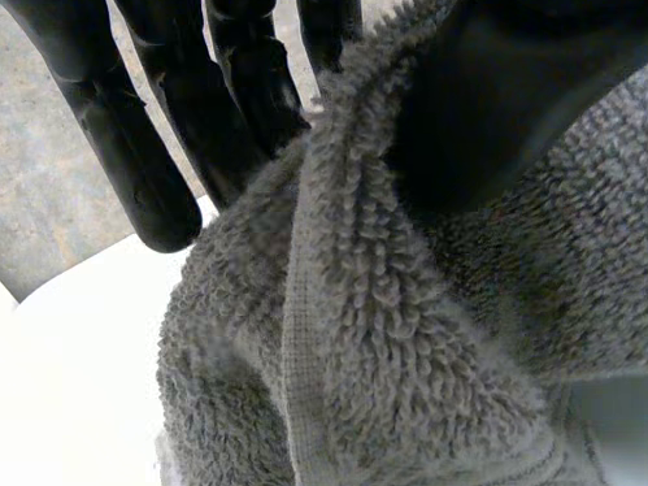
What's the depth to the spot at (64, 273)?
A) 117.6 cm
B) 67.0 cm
B
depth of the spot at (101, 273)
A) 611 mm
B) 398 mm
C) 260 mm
A
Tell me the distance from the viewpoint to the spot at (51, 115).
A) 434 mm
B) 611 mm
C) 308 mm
B
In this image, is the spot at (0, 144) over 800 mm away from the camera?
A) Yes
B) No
B
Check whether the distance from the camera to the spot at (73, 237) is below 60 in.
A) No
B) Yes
B
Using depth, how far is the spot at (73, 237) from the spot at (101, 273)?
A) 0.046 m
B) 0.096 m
B
